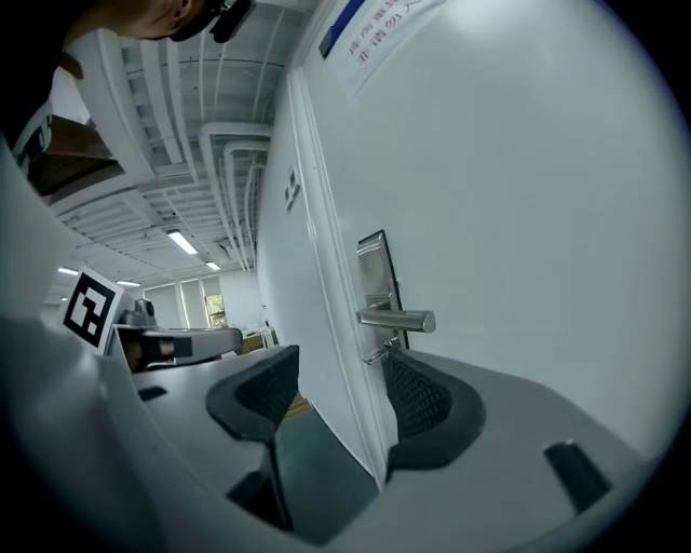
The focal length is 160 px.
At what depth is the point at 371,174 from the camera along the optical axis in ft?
0.829

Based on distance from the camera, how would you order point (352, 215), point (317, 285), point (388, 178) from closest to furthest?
point (388, 178) < point (352, 215) < point (317, 285)

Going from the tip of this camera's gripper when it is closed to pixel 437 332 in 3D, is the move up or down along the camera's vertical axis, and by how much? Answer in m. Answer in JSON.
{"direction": "down", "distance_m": 0.032}

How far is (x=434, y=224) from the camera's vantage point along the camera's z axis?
18.1cm

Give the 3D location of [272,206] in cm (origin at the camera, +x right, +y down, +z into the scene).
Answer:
(-50.8, -44.2, 105.2)

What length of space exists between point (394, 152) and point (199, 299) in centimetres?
623.4

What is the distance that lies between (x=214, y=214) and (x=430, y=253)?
3.045 m

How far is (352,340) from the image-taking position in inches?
14.92

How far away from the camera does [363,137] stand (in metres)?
0.249

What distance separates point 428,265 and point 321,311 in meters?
0.425

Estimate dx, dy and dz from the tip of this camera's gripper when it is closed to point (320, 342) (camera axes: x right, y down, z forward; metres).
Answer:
(-0.093, 0.244, 0.517)

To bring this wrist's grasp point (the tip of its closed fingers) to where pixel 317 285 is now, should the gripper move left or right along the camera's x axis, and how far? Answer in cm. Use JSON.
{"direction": "left", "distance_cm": 8.2}

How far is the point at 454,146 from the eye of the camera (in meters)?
0.136

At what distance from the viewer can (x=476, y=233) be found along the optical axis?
141mm

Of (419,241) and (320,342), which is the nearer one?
(419,241)

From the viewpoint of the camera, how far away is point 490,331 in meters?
0.137

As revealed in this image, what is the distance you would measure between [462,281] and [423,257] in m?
0.058

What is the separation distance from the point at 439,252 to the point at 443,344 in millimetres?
123

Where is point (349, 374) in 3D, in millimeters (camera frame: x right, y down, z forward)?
(12, 284, 399)

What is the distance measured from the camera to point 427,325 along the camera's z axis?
0.144 meters

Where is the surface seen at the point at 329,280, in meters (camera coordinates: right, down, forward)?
(-0.038, 0.026, 0.404)

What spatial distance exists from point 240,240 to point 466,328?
3408mm

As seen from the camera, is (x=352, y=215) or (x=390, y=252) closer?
(x=390, y=252)

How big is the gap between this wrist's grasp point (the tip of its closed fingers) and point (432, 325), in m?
0.103

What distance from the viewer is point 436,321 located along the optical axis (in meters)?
0.197

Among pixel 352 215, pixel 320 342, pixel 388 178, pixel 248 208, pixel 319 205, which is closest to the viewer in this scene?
pixel 388 178

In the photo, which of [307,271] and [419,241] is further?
[307,271]
